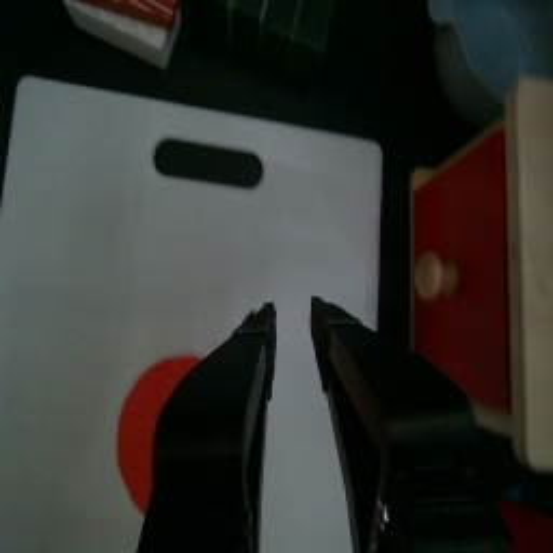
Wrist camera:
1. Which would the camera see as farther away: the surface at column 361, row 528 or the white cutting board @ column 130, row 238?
The white cutting board @ column 130, row 238
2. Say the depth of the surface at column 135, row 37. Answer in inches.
About 10.3 in
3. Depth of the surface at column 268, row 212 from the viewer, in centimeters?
About 27.8 cm
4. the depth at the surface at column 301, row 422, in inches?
About 10.3 in
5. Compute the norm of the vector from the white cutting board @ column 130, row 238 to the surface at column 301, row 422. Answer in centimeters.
About 16.9 cm
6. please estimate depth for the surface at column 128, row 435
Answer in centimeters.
About 24.0 cm
